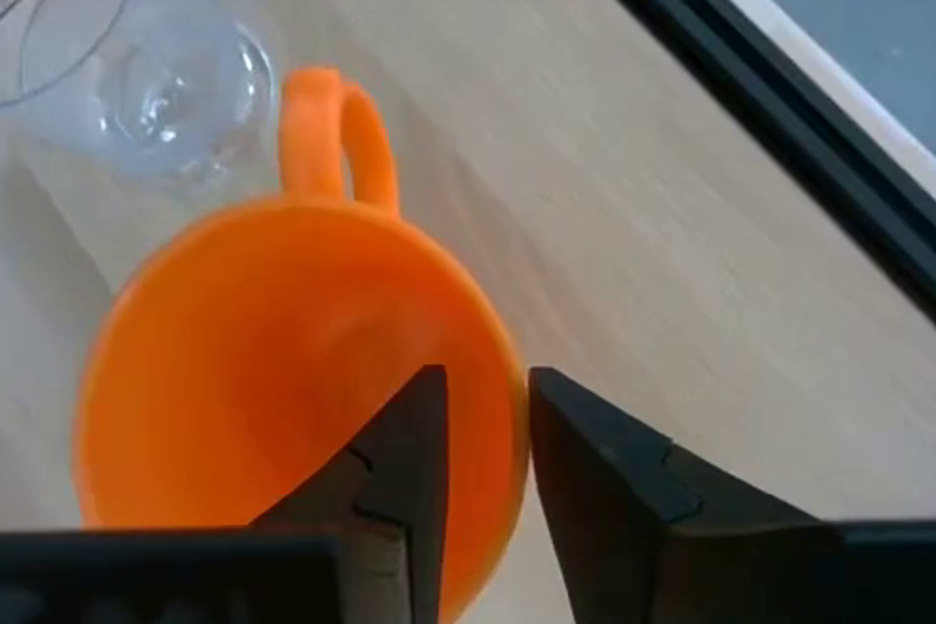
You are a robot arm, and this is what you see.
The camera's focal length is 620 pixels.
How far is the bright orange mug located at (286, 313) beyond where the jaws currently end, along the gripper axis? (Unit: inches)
around 1.1 in

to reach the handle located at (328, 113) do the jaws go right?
nope

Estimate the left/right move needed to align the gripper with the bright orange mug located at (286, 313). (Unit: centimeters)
left 4.4 cm

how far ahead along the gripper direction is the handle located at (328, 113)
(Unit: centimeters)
around 3.3 cm

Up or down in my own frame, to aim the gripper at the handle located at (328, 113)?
up

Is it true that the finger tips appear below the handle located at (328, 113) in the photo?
yep

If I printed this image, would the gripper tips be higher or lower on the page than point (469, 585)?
higher

